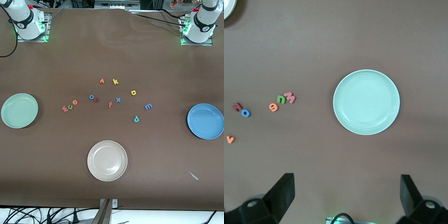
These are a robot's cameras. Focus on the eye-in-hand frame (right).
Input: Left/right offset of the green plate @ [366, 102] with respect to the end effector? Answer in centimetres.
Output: right by 3 cm
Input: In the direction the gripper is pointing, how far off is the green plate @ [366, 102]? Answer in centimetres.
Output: ~40 cm
